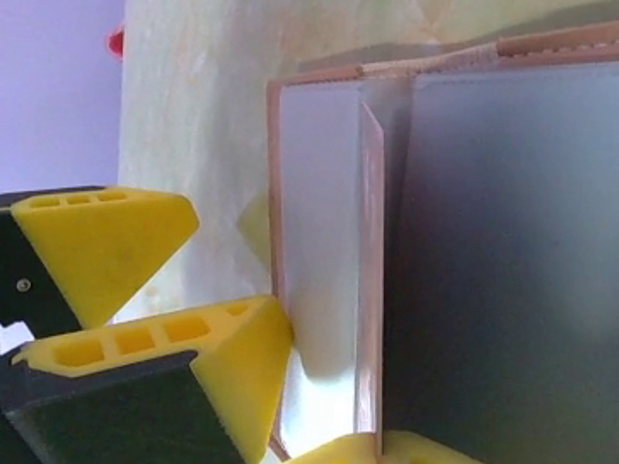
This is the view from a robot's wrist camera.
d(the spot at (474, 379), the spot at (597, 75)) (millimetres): 51
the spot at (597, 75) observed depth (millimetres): 78
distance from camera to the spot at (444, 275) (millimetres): 111
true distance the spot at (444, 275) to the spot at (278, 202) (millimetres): 86
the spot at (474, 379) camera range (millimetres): 105
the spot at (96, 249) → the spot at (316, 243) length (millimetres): 118
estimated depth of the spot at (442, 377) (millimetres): 113
